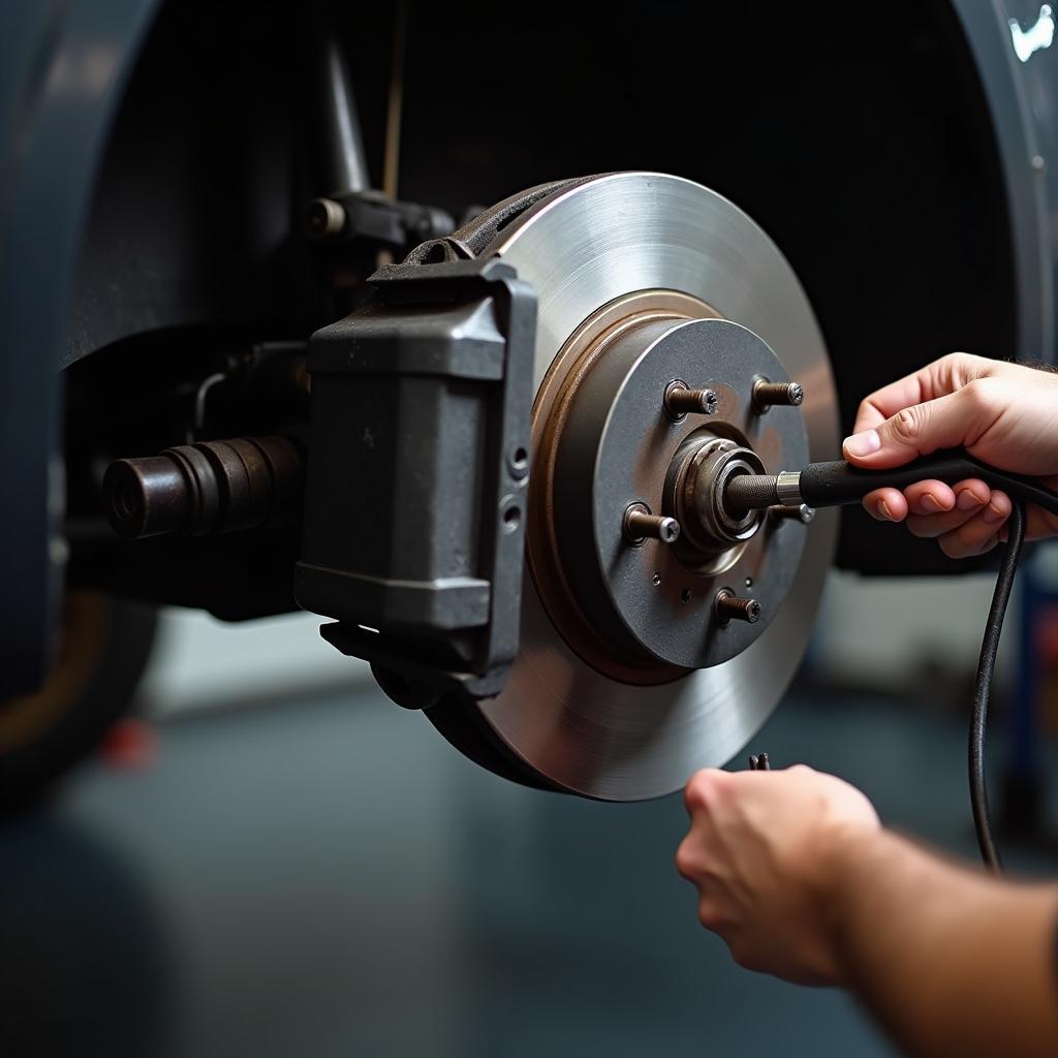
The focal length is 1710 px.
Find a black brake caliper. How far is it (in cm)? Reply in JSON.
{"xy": [423, 477], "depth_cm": 75.4}
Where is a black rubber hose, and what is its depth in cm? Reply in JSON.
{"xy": [985, 680], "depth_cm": 85.9}
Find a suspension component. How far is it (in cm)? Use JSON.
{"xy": [205, 488], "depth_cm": 86.4}
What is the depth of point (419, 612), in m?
0.753
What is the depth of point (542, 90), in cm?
115.6
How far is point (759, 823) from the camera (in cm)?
76.8
